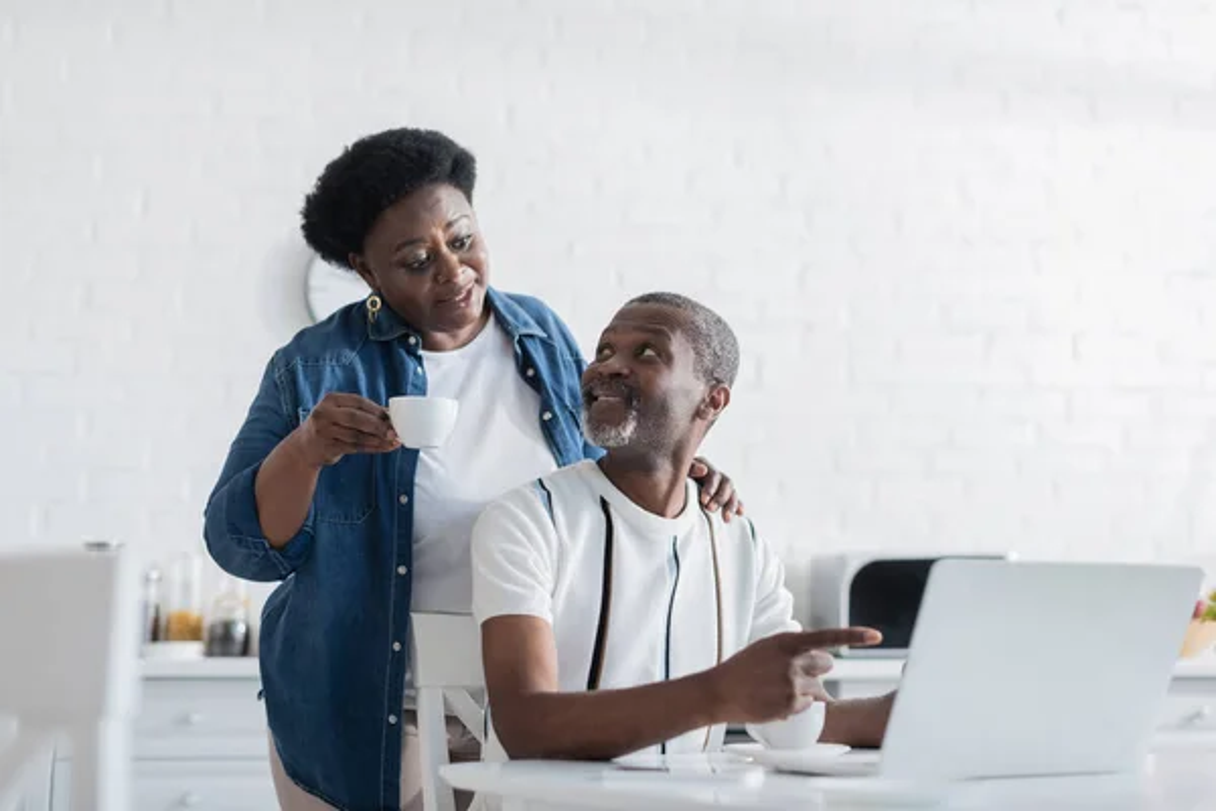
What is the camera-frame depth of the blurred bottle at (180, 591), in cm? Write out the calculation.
Opposite edges: (183, 552), (183, 641)
True size across the view ≈ 18.1 cm
Size in pixels = 641 - 552 = 89 px
Focal length ≈ 2710 px
Depth = focal length · true size / size in pixels = 2710 · 18.1 / 89 = 551.1 cm
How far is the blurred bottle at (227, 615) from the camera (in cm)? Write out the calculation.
Opposite edges: (226, 575), (226, 657)
True size across the view ≈ 16.1 cm
Size in pixels = 657 - 575 = 82 px
Depth = focal length · true size / size in pixels = 2710 · 16.1 / 82 = 532.1 cm
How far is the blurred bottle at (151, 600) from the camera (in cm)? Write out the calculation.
Opposite edges: (152, 566), (152, 642)
True size across the view ≈ 15.3 cm
Size in pixels = 642 - 566 = 76 px
Depth = focal length · true size / size in pixels = 2710 · 15.3 / 76 = 545.6 cm
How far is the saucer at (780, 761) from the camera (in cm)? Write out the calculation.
Opposite edges: (724, 749), (849, 752)
True size across the view ≈ 13.6 cm
Size in pixels = √((849 - 724)² + (752 - 749)²) = 125 px
Depth = focal length · true size / size in pixels = 2710 · 13.6 / 125 = 294.8 cm
